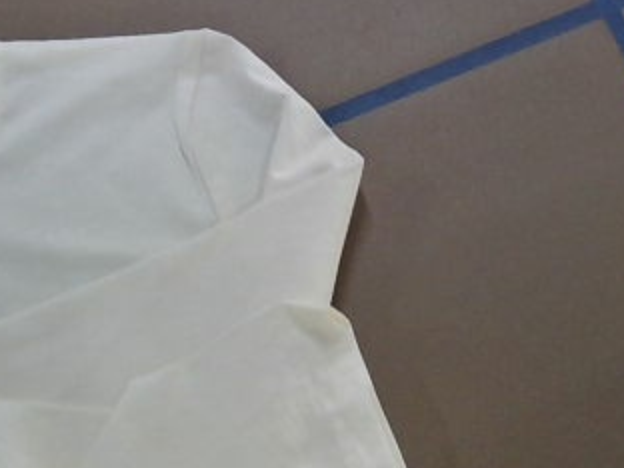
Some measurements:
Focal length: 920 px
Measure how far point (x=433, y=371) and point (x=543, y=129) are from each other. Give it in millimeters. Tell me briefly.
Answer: 126 mm
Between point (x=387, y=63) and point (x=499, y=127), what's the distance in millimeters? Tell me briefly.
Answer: Somewhere around 64 mm.
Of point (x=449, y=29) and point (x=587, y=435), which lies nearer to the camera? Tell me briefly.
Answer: Going with point (x=587, y=435).
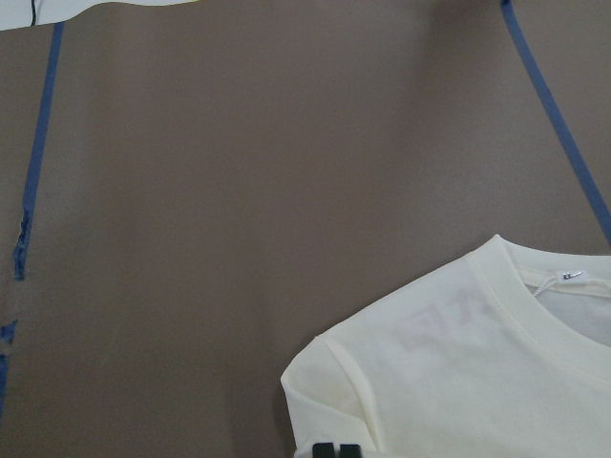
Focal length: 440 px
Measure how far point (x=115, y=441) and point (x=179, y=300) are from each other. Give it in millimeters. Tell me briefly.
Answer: 88 mm
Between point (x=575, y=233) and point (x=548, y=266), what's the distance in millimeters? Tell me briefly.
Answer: Somewhere around 33 mm.
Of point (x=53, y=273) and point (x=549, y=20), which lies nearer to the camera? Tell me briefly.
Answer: Going with point (x=53, y=273).
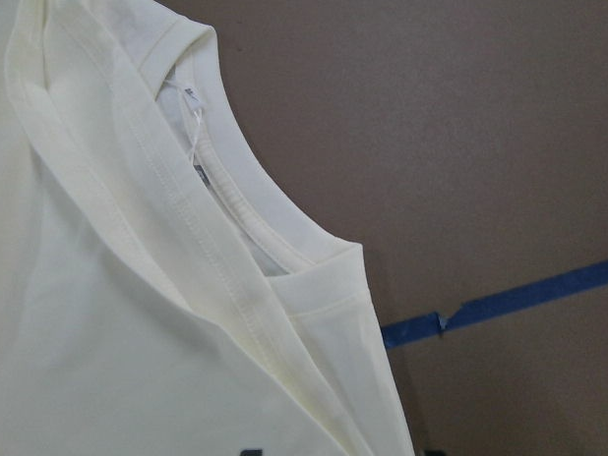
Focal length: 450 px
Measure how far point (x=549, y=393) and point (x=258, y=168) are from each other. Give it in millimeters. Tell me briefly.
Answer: 170 mm
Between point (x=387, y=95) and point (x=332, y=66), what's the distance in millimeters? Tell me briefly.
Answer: Somewhere around 37 mm.
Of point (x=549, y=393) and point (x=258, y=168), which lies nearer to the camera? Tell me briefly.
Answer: Going with point (x=549, y=393).
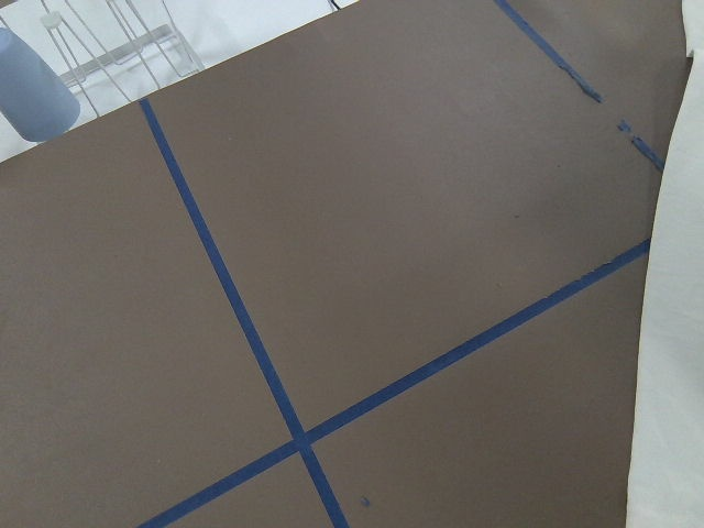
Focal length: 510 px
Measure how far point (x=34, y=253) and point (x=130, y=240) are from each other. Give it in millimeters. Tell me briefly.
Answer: 94 mm
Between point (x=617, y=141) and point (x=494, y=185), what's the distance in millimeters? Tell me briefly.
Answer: Somewhere around 128 mm.
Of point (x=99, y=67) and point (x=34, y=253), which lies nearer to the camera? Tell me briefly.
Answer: Going with point (x=34, y=253).
